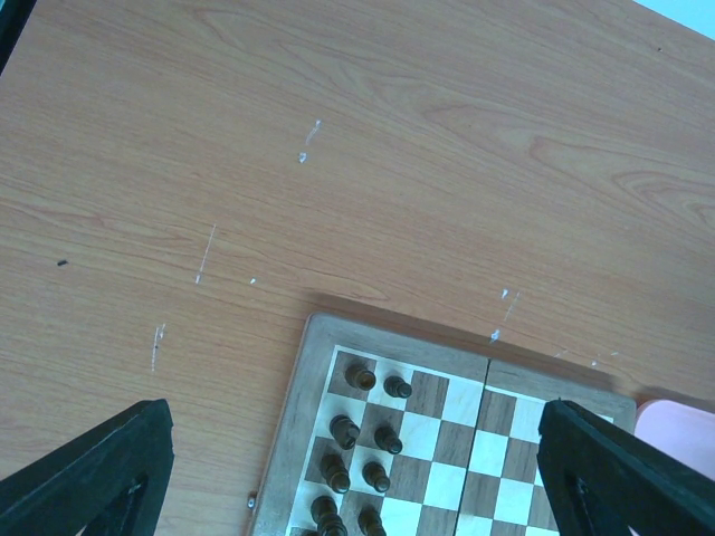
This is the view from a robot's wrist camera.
How far left or right should I steer the arm to line up with the dark brown pawn at [333, 471]?
Answer:
left by 1.5 cm
Should the gripper go up or down in the onboard camera view so it's aimed squarely at the dark brown pawn at [333, 471]?
Answer:
down
If the end effector travels 7.3 cm straight along where it's pointed, does it stop short of the dark brown pawn at [333, 471]?
Answer:
yes
